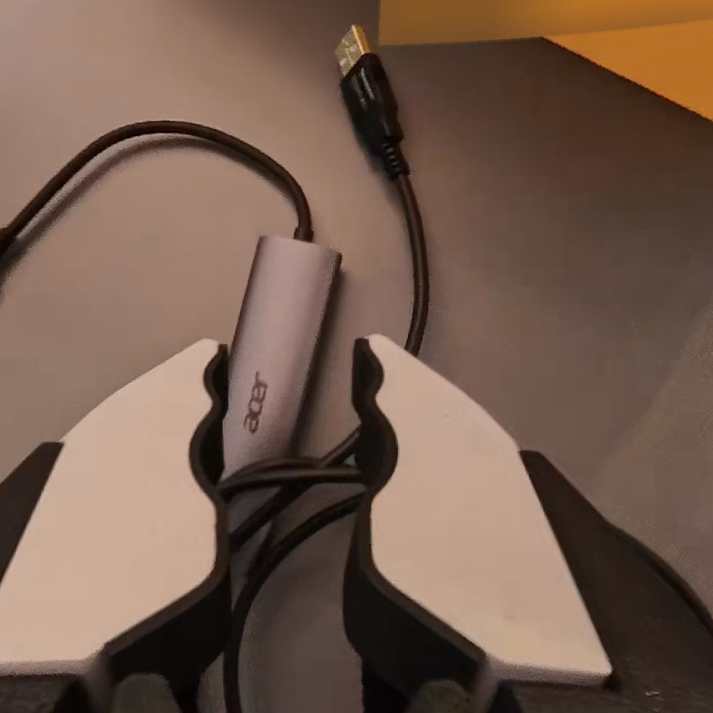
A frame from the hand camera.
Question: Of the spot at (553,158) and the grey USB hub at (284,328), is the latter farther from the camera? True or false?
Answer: False.

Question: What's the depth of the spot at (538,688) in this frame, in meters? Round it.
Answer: 0.06 meters.

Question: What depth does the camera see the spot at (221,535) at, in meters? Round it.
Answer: 0.07 meters.

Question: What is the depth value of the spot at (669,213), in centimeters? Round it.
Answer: 21 centimeters.

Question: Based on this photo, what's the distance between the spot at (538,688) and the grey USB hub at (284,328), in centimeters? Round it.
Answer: 14 centimeters.

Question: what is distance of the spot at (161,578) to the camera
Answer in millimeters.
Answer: 68 millimeters.

